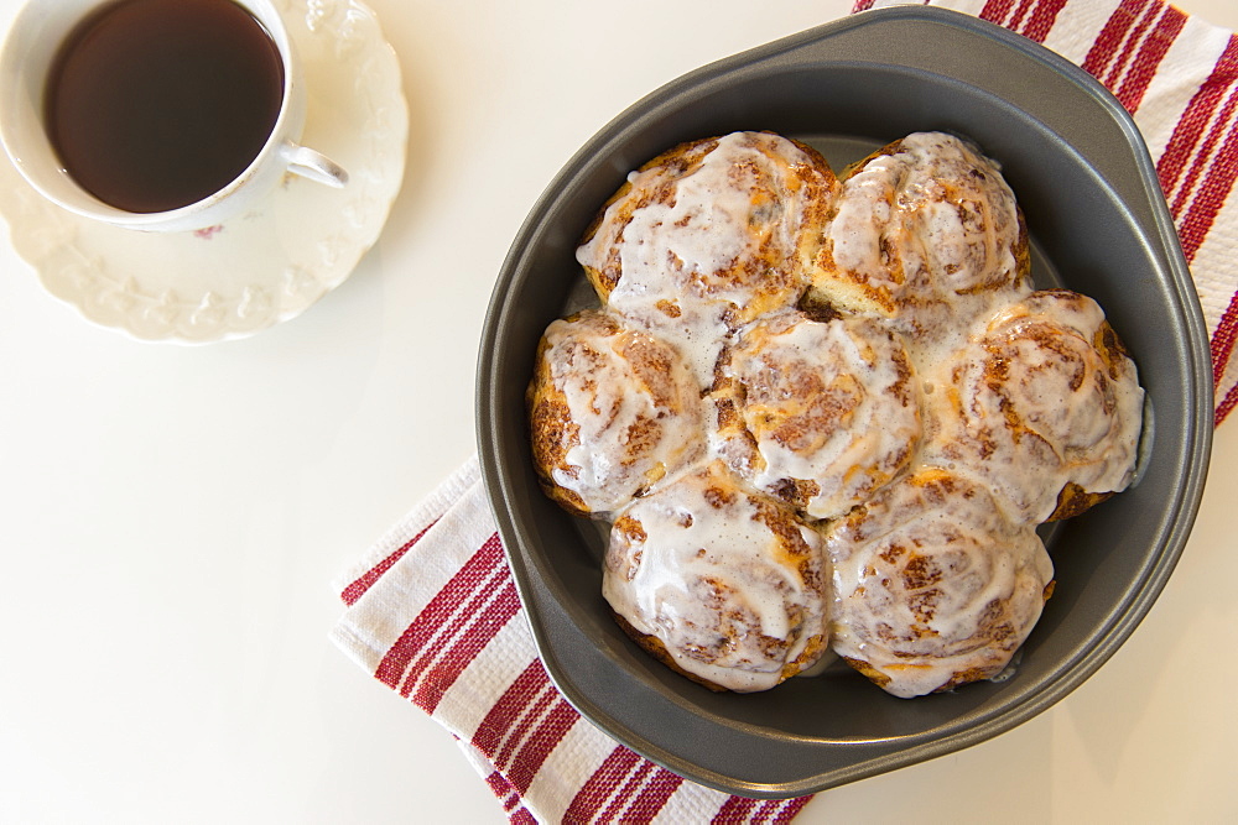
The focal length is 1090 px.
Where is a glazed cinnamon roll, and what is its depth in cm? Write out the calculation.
Pixel: (711, 239)
Edges: (609, 308), (822, 160)
Size in the image = sqrt((822 - 609)**2 + (308 - 160)**2) = 259 px
Physical size ~ 8.6 cm
Distance = focal length * physical size / size in the image = 1090 * 8.6 / 259 = 36.2 cm
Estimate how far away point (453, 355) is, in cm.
43.3
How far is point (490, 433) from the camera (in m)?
0.360
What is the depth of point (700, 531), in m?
0.352
